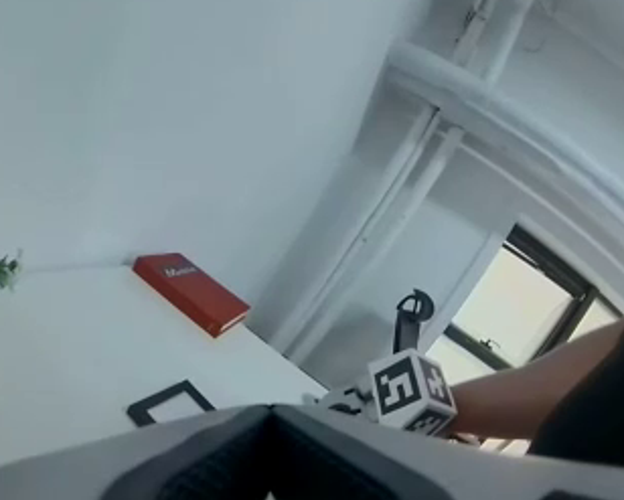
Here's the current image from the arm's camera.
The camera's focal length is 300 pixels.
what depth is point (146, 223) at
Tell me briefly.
61.6 cm or so.
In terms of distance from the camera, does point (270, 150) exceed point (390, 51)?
no
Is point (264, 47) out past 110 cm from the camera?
no
